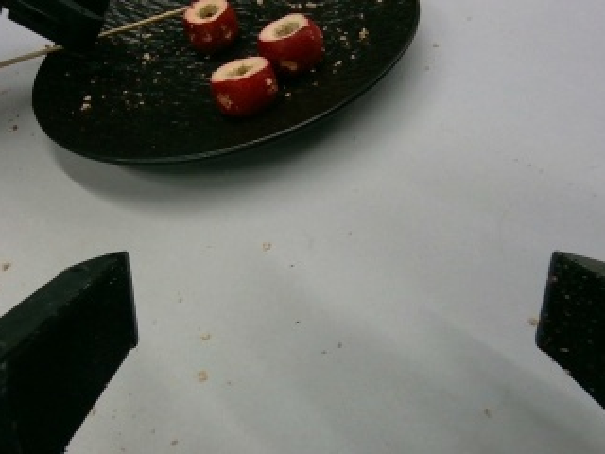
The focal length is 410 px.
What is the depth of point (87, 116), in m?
0.202
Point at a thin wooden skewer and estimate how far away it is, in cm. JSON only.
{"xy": [104, 33], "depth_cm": 25.5}
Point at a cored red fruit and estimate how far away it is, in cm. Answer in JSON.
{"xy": [244, 86], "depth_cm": 17.3}
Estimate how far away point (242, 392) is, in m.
0.125
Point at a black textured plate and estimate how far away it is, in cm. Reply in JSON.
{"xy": [123, 108], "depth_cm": 20.9}
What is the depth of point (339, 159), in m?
0.179
